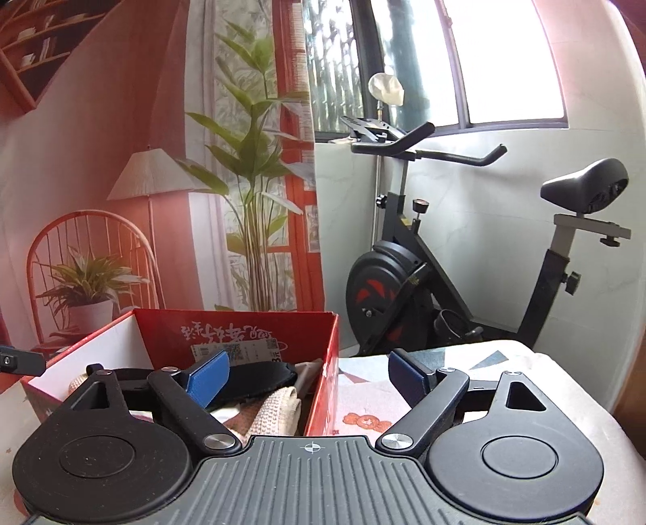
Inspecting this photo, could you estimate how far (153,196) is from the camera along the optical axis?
697 millimetres

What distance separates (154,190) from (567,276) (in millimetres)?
1045

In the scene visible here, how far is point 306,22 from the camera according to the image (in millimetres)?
1299

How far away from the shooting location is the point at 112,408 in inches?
2.43

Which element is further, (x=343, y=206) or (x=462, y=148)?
(x=343, y=206)

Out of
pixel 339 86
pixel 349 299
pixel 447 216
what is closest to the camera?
pixel 447 216

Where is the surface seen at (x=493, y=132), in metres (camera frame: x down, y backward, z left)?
(-0.523, -0.815, -0.649)

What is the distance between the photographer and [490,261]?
0.961 metres

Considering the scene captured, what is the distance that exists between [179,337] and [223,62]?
77.1 centimetres

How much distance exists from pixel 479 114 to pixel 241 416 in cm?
136.7

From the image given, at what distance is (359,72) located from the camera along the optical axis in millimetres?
1422

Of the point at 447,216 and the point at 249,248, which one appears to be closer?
the point at 249,248

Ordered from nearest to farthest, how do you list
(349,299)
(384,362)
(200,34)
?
(384,362) → (200,34) → (349,299)

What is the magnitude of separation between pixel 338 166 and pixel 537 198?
857 millimetres

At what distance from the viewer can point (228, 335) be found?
37.6cm

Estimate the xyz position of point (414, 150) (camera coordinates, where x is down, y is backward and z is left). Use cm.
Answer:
(-42.1, -86.6, -34.0)

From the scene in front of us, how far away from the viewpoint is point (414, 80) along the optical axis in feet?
4.104

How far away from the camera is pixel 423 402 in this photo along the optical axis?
73mm

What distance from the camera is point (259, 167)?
0.811 m

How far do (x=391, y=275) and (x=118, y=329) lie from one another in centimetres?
88.2

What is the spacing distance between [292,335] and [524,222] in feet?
2.913

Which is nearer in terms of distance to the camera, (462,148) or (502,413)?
(502,413)

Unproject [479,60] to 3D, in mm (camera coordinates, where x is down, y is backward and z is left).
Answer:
(-947, -872, -734)
